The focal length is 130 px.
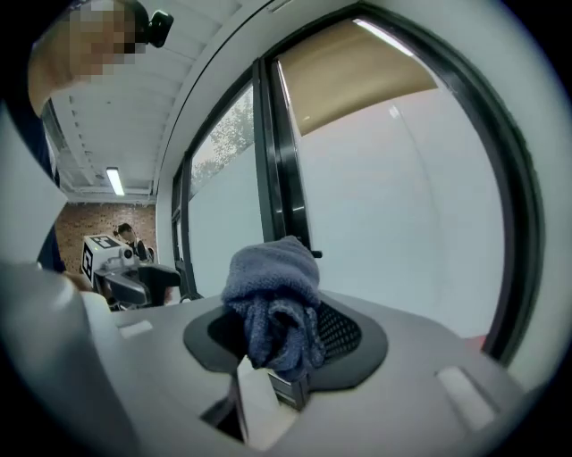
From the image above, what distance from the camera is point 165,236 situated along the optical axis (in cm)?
197.3

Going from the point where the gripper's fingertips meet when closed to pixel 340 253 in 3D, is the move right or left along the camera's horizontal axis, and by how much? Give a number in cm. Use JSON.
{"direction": "right", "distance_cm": 18.8}

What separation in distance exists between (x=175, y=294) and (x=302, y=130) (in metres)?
2.83

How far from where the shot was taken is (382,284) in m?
0.34

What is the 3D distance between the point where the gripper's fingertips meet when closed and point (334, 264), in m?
0.39

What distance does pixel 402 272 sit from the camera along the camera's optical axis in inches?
12.10

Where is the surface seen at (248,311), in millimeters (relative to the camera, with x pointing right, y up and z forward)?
(-22, -51, 69)

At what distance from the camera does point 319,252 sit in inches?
18.56

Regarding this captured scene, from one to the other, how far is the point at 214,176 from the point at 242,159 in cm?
44.1

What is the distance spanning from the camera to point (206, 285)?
1.25 m

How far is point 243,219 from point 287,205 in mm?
348

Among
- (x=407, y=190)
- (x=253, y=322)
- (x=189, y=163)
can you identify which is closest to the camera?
(x=253, y=322)

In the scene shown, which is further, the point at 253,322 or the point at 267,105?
the point at 267,105

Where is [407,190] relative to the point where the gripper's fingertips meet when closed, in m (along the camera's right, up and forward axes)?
(0.346, 0.148, 0.187)

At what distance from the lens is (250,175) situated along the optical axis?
28.51 inches

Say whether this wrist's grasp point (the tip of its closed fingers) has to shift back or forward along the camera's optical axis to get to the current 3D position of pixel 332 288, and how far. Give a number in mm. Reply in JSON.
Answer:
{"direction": "forward", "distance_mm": 335}

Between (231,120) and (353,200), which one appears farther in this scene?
(231,120)

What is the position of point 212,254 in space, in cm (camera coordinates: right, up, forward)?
(-64.9, -26.6, 107.9)

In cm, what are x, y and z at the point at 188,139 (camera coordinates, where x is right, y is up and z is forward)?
(-134.9, 117.1, 142.2)

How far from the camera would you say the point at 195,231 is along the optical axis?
4.485 ft

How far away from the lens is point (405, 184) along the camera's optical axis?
297 millimetres

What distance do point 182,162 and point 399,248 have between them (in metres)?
2.72

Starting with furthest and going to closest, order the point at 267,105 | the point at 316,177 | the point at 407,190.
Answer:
the point at 267,105 → the point at 316,177 → the point at 407,190

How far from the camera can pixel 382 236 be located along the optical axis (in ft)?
1.14

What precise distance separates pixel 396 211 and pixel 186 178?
2230 mm

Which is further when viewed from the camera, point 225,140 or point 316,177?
point 225,140

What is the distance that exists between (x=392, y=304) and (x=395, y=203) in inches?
12.24
